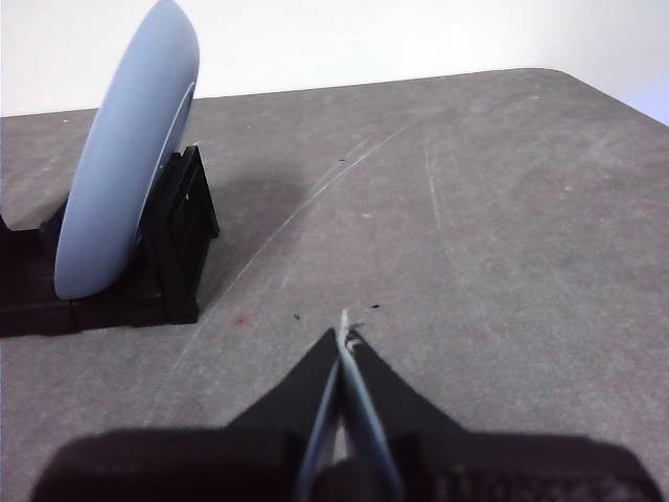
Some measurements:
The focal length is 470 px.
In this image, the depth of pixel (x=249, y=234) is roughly 15.7 inches.
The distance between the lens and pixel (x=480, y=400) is 9.8 inches.
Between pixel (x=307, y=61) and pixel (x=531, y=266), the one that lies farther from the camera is pixel (x=307, y=61).
